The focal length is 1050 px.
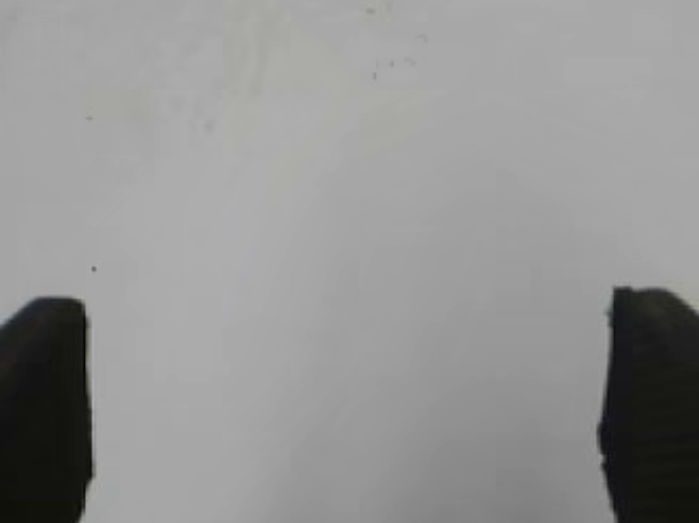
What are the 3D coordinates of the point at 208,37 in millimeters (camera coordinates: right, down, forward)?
(-63, -100, 461)

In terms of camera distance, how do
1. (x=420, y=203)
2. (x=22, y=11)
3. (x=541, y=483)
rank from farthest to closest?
(x=22, y=11) > (x=420, y=203) > (x=541, y=483)

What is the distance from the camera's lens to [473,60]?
1.506 feet

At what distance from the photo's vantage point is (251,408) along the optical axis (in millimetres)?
371

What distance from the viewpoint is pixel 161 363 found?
379mm

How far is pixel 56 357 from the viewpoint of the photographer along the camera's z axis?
0.108 m

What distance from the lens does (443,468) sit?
0.363 meters

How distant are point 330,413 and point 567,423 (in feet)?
0.271

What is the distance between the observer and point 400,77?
1.484 feet

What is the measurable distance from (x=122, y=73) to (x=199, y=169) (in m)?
0.063

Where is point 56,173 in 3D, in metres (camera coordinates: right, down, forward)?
(-0.117, -0.035, 0.420)

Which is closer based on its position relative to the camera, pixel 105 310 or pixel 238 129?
pixel 105 310

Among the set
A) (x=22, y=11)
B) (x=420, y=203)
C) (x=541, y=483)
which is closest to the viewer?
(x=541, y=483)

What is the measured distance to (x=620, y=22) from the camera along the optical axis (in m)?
0.473

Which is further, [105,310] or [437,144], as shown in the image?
[437,144]

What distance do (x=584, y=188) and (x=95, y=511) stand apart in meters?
0.221

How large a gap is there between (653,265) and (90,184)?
0.223 m

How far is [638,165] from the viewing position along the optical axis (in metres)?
0.431

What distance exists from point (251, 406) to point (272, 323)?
0.107ft

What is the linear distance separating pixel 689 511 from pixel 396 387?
0.912ft

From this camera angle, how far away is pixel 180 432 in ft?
1.202

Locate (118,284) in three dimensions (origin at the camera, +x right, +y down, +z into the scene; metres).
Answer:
(-0.086, 0.008, 0.395)

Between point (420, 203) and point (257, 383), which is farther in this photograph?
point (420, 203)
